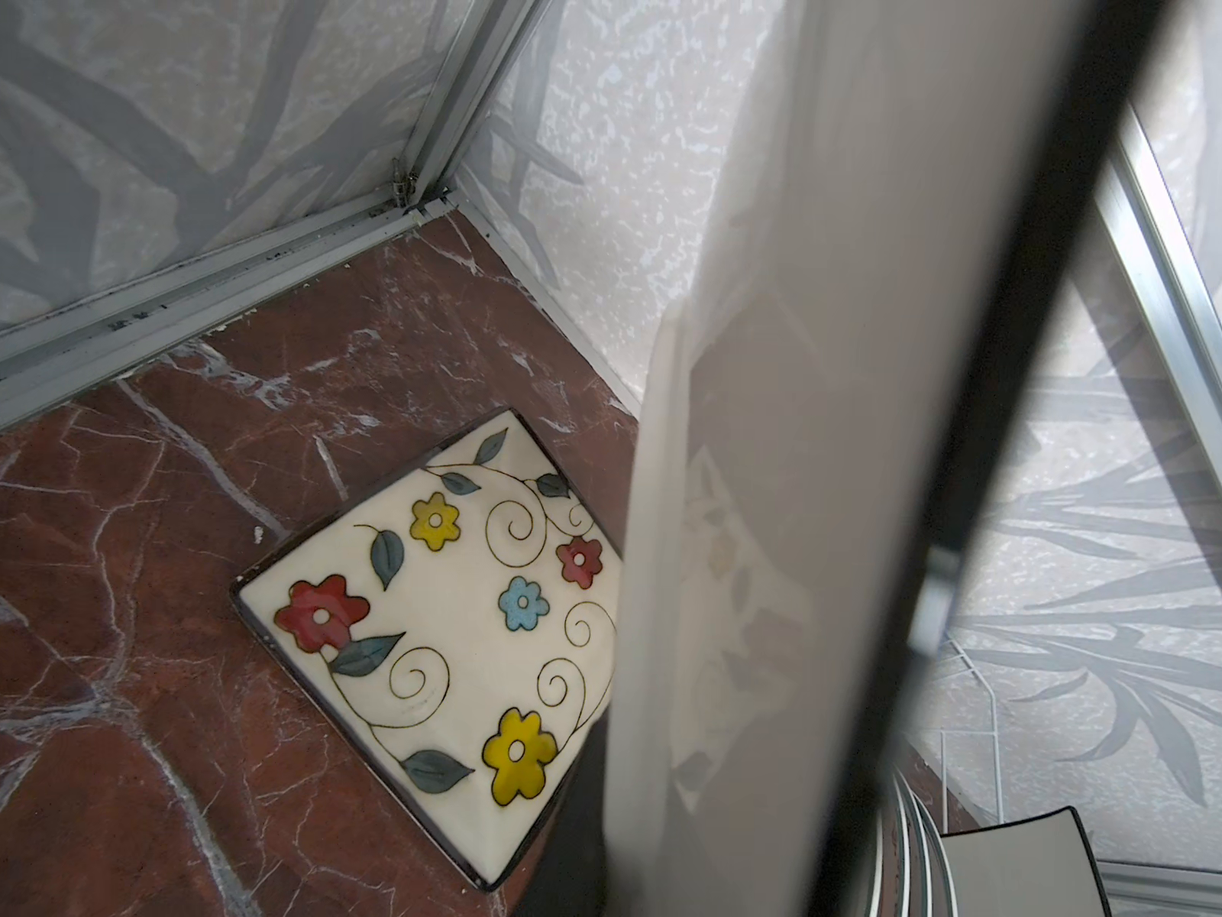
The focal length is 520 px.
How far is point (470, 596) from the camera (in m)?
0.343
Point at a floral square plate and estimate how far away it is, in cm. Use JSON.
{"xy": [434, 613], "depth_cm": 32.4}
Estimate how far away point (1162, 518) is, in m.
0.439
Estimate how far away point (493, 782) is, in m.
0.312
